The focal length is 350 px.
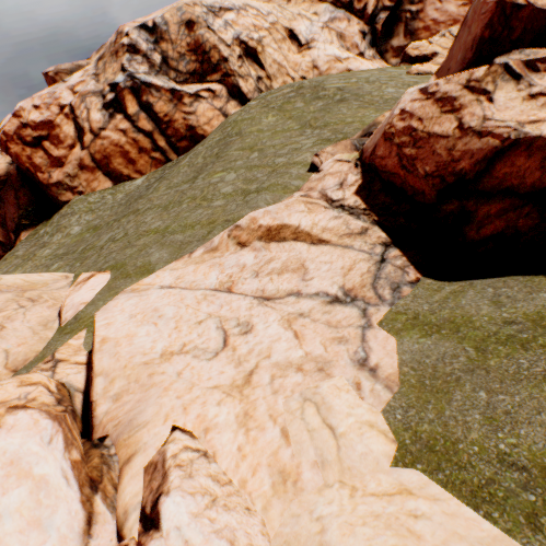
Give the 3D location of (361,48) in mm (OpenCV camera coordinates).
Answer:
(11222, -28829, 44010)

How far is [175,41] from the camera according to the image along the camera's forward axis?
32.6 metres

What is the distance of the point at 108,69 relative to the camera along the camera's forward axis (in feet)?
108

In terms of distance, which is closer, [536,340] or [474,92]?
[536,340]

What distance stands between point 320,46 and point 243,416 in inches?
1806

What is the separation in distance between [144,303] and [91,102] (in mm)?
31835

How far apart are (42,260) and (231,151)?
54.3 ft

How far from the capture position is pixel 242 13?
3471 centimetres

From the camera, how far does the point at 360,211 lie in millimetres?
11040

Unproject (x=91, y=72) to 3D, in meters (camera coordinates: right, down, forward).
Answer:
(-19.24, -21.19, 34.32)

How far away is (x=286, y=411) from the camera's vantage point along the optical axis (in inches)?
269

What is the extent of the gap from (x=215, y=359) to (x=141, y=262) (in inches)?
315

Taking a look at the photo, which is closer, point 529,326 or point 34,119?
point 529,326

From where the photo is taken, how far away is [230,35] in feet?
109

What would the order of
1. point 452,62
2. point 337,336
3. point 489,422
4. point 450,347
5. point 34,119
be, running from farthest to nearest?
point 34,119 → point 452,62 → point 337,336 → point 450,347 → point 489,422

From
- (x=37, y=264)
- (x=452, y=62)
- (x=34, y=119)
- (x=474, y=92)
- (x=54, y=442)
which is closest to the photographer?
(x=54, y=442)

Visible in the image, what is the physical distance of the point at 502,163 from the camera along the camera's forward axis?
8387mm

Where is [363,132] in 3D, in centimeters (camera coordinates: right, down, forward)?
(434, -684, 1693)

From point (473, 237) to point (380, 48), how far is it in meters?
48.6

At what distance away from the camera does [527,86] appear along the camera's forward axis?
8.77m

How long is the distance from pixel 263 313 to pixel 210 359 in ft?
6.20

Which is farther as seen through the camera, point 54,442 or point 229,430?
point 229,430

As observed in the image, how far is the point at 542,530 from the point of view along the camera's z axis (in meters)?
4.60
